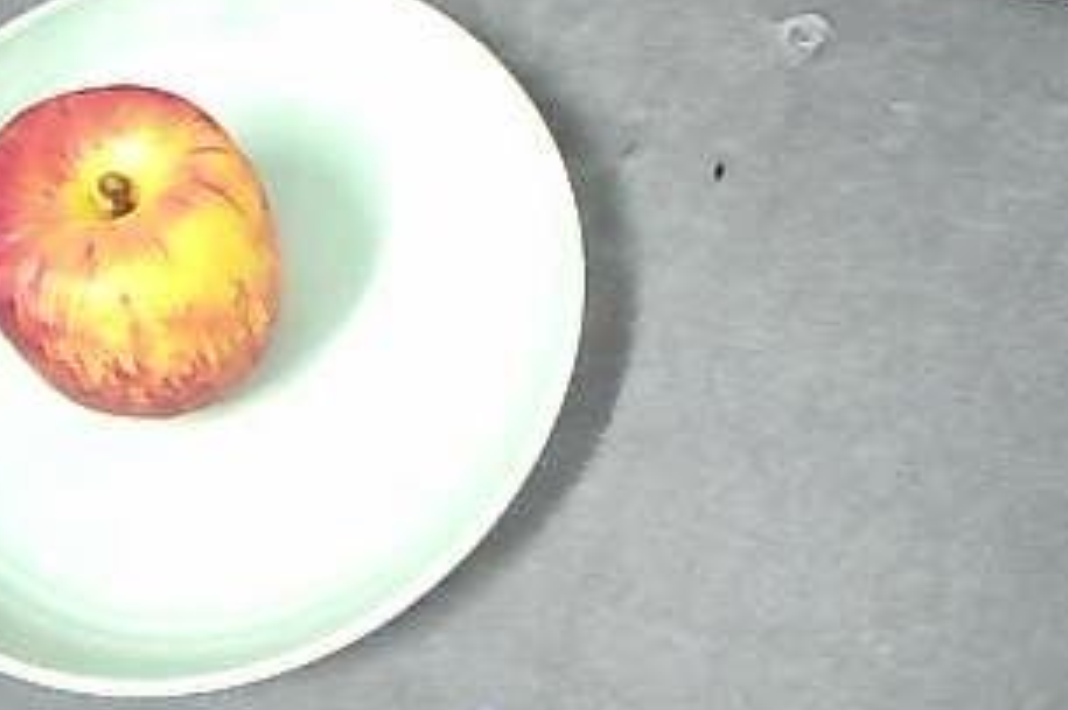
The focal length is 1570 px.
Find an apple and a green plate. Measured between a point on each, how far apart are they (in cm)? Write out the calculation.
Apple: at (117, 211), depth ≈ 35.8 cm
Green plate: at (85, 550), depth ≈ 38.9 cm
Difference across the image ≈ 7.9 cm
Depth difference = 38.9 - 35.8 = 3.1 cm
Straight-line distance = √(difference across the image² + depth difference²) = √(7.9² + 3.1²) = 8.5 cm
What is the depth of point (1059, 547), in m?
0.36
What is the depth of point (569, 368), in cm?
36.8
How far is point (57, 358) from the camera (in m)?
0.36
